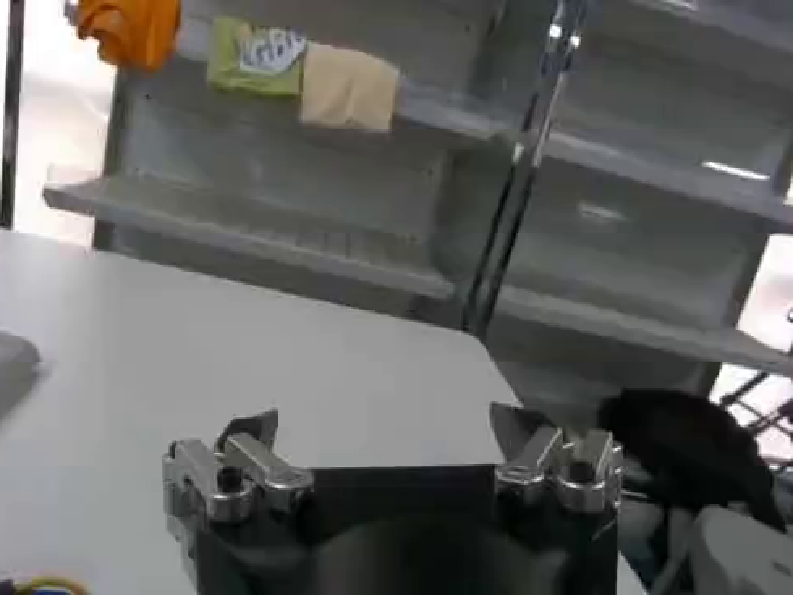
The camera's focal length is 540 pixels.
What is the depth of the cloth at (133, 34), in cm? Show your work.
Actual span ~ 18.8 cm
Opposite edges: (78, 34), (175, 34)
Apparent span = 175 - 78 = 97 px
Distance = focal length * actual span / apparent span = 540 * 18.8 / 97 = 104.7 cm
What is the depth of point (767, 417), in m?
1.66
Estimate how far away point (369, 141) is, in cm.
149.0
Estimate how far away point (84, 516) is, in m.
0.26
